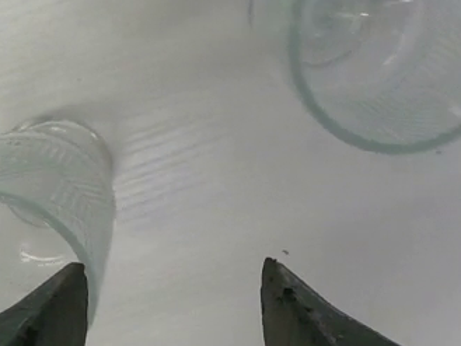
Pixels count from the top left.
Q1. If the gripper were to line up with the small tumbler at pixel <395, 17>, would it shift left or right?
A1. right

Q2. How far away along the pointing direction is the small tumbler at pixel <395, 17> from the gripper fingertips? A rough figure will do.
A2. 15 centimeters

